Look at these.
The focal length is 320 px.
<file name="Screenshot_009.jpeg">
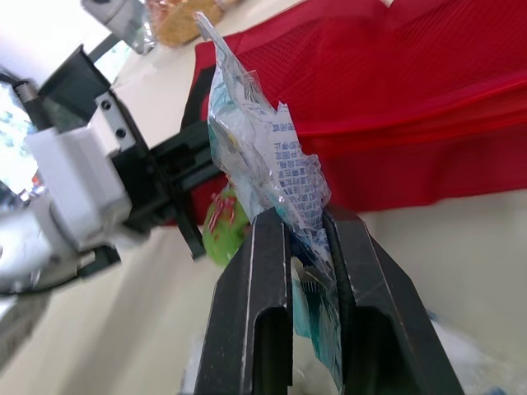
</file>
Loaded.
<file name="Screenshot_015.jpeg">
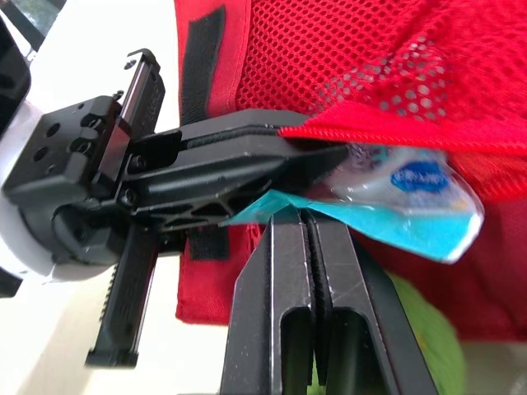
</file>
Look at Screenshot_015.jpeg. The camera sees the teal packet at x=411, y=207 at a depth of nine centimetres.
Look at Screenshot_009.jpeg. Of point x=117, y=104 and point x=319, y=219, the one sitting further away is point x=117, y=104.
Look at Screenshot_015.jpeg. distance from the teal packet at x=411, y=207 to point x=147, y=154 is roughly eight centimetres
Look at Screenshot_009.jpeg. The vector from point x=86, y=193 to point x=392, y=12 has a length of twenty-three centimetres.
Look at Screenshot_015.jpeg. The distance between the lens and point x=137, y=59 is thirteen centimetres.
